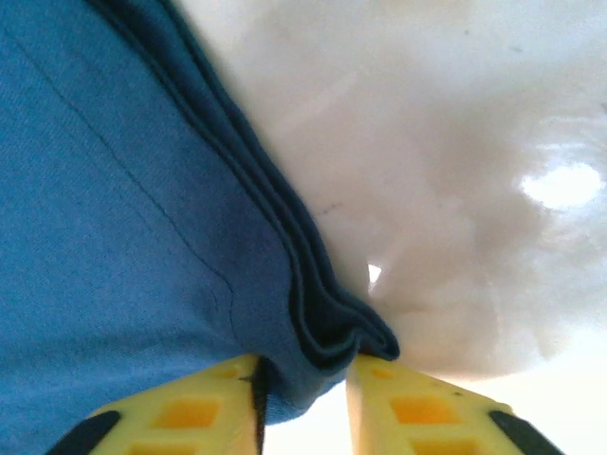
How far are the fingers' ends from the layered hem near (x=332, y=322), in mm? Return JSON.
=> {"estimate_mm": 18}
